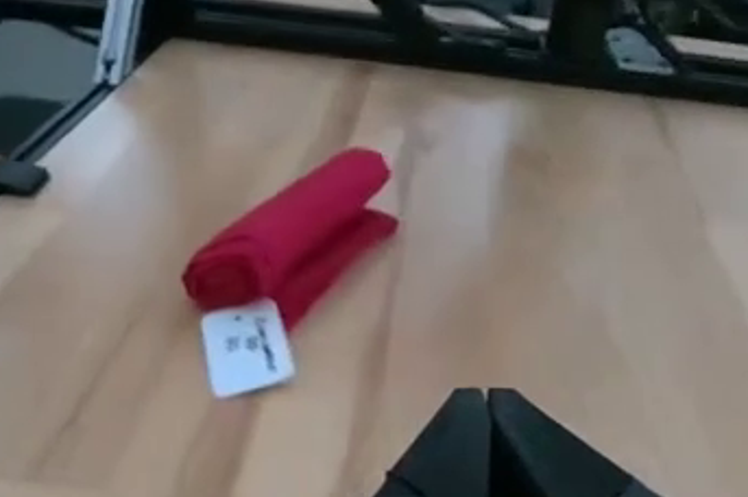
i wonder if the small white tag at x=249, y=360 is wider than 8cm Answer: nope
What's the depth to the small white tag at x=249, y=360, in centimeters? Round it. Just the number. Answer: 30
